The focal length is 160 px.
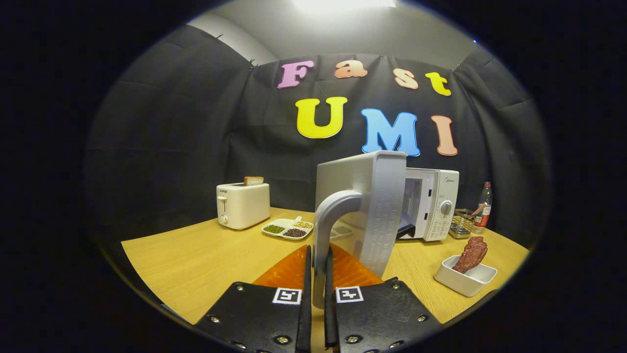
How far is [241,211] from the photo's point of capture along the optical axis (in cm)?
49.8

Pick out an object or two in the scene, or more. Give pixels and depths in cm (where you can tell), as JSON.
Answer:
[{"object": "food", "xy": [470, 254]}, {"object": "table", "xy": [196, 259], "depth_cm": 26.3}, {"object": "open microwave", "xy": [430, 203], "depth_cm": 36.6}]

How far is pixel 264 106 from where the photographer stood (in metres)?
0.94

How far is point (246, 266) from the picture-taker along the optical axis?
284 mm

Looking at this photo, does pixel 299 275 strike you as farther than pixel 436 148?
No

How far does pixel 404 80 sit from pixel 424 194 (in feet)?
3.27

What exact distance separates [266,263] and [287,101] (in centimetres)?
103.7

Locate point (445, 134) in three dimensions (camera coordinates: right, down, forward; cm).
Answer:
(78.0, -34.3, 71.4)

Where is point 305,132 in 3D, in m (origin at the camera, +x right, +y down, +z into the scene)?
(-0.077, -0.334, 0.891)

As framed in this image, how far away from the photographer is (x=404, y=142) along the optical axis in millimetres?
776

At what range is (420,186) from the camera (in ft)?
1.25

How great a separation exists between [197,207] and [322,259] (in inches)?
36.56

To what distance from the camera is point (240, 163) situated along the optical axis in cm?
93.4

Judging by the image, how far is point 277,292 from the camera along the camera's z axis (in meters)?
0.06

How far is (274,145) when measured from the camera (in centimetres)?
92.0

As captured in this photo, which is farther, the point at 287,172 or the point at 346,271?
the point at 287,172

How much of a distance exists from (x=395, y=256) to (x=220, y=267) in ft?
1.37

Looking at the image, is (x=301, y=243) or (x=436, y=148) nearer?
(x=301, y=243)
